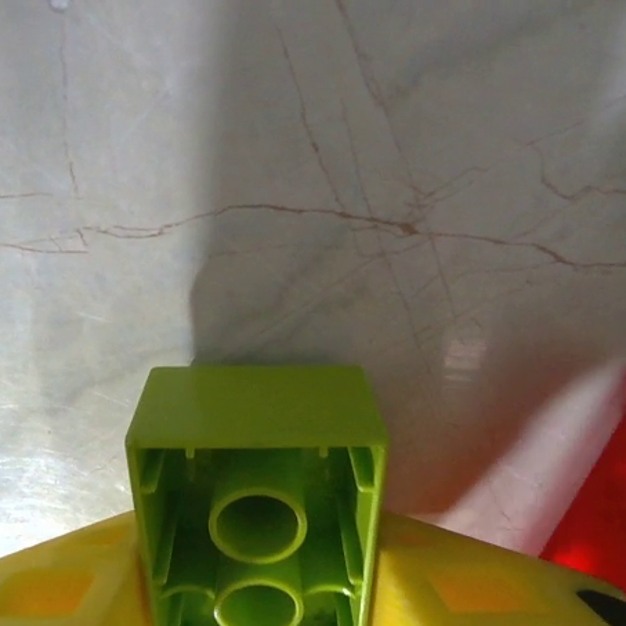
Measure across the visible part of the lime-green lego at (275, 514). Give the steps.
True span ≈ 3.1 cm
Edges: (137, 514), (377, 514)
Span in the image = 377 - 137 = 240 px
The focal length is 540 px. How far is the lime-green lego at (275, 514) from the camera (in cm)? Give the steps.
Depth = focal length × true span / span in the image = 540 × 3.1 / 240 = 7.0 cm
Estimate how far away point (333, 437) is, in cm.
6.8
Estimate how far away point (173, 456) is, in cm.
7.8
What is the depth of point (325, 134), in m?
0.07
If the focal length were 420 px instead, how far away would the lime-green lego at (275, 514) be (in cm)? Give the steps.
Depth = focal length × true span / span in the image = 420 × 3.1 / 240 = 5.4 cm
